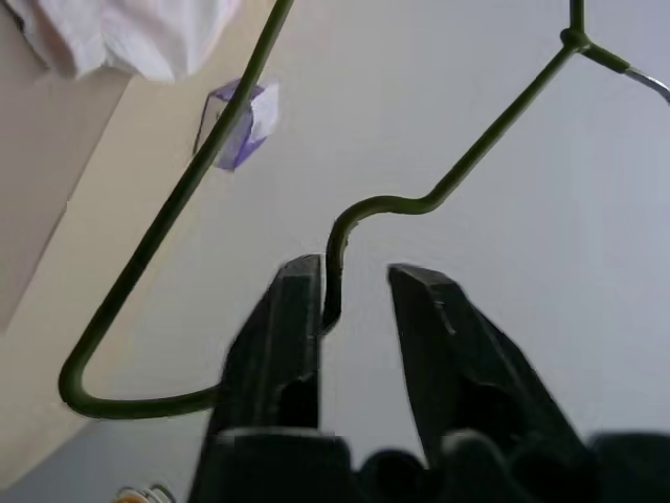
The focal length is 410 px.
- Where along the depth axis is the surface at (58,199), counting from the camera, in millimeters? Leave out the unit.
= 321
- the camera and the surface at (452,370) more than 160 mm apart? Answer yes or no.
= no
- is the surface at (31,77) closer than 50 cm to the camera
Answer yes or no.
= yes
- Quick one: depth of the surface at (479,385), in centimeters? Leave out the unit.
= 6.4
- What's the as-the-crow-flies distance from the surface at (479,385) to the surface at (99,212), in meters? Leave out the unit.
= 0.415
